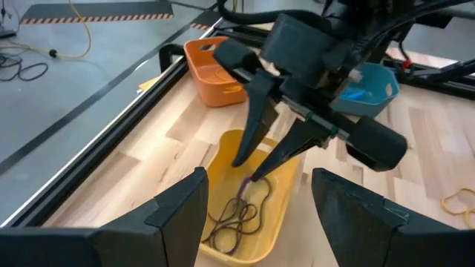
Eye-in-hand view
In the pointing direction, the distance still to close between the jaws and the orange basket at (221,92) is 304 mm.
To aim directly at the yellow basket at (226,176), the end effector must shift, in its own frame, down.
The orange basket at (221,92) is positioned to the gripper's left.
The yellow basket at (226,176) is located 225 mm from the end effector's fingertips.
